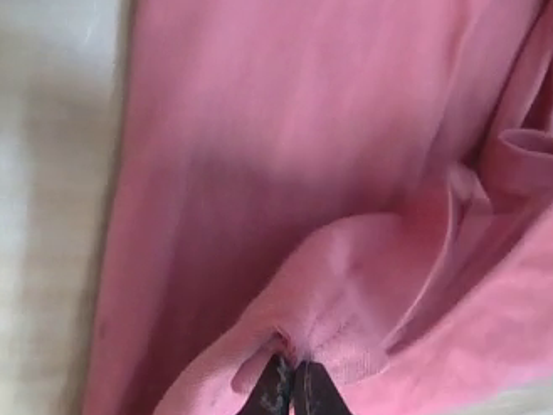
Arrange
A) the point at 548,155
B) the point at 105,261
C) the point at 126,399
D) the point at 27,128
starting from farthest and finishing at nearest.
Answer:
the point at 548,155
the point at 126,399
the point at 105,261
the point at 27,128

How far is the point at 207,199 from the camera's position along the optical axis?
20.9 cm

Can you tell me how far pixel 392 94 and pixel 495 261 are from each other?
0.220 ft

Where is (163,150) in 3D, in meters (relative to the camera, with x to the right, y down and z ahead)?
(-0.032, -0.016, 0.192)

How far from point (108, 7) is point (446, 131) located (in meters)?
0.14

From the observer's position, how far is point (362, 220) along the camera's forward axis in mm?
224

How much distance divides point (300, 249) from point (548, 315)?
0.11m

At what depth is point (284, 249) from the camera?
0.766ft

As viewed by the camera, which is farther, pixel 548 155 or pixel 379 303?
pixel 548 155

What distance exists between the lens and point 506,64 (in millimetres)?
258

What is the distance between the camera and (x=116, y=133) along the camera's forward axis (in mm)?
186

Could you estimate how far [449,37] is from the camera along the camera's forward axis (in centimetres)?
23.2

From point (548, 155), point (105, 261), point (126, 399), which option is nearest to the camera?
point (105, 261)

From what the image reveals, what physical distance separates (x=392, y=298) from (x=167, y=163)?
0.266ft

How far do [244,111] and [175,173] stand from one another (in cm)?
2.8

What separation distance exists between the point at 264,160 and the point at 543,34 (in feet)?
0.40

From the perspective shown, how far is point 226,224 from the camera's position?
21.7 cm

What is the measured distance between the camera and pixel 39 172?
17.9 centimetres

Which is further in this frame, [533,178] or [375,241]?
[533,178]

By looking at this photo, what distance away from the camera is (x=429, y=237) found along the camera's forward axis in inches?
8.59

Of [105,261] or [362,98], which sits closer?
[105,261]

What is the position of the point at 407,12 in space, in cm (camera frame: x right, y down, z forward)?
(4.2, -6.2, 21.7)

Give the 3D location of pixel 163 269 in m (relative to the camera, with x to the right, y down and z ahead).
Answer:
(-0.035, 0.020, 0.210)
